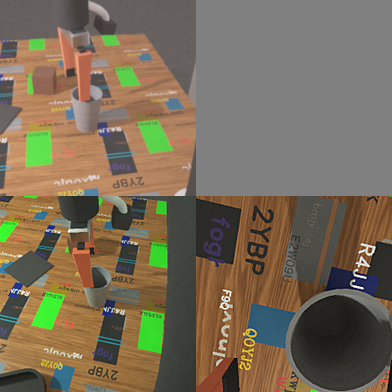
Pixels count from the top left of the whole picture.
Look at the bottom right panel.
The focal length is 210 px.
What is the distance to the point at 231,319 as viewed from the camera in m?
0.218

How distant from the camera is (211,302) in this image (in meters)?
0.217

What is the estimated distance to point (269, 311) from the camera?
0.707ft

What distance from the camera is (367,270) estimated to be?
208 millimetres

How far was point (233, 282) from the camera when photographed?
214 mm
